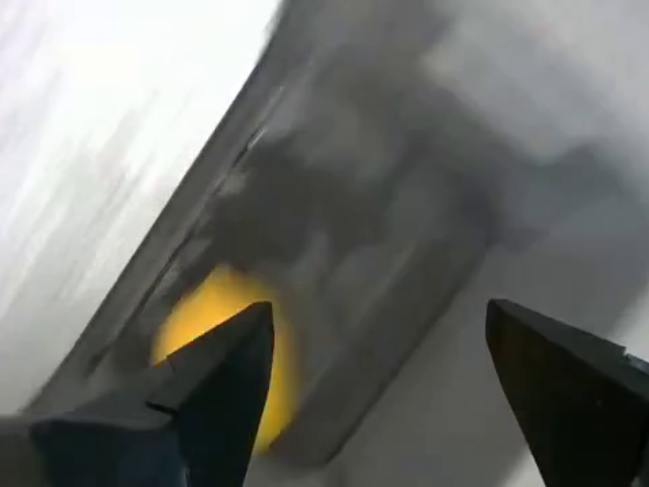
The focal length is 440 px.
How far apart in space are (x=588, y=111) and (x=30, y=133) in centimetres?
25.6

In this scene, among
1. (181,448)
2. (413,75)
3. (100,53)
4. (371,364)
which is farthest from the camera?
(371,364)

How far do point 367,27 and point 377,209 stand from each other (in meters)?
0.080

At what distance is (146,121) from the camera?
18.5 centimetres

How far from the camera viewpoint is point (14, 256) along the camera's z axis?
0.610 ft

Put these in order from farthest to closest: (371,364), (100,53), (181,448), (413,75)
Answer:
(371,364)
(413,75)
(100,53)
(181,448)

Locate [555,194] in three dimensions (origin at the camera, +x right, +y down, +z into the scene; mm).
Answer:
(119, -25, 222)

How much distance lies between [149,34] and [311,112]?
0.072 metres

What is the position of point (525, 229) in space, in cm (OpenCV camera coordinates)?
(10.4, -0.7, 22.3)

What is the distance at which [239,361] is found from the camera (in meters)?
0.082

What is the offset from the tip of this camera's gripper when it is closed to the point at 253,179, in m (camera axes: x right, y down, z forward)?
(-0.045, -0.049, 0.087)

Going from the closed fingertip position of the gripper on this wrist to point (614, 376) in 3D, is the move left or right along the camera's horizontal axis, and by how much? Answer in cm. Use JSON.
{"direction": "right", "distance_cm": 3.0}

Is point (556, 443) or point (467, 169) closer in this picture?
point (556, 443)

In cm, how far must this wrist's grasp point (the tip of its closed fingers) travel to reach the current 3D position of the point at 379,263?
10.4

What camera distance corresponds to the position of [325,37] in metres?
0.190

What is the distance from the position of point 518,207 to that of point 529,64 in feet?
0.226

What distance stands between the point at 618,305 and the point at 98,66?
0.286 meters

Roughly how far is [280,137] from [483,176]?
0.329 feet

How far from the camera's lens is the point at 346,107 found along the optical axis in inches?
7.73

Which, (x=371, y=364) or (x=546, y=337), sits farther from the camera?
(x=371, y=364)

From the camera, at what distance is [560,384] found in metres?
0.074

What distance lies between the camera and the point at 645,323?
0.247 metres

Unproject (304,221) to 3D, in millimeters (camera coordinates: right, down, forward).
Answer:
(-9, -10, 202)

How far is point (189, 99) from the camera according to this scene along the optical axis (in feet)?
0.609

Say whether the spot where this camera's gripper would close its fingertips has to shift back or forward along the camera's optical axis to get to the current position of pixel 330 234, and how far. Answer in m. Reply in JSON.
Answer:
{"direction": "forward", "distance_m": 0.096}

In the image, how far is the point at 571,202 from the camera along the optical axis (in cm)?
22.4

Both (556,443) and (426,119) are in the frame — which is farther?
(426,119)
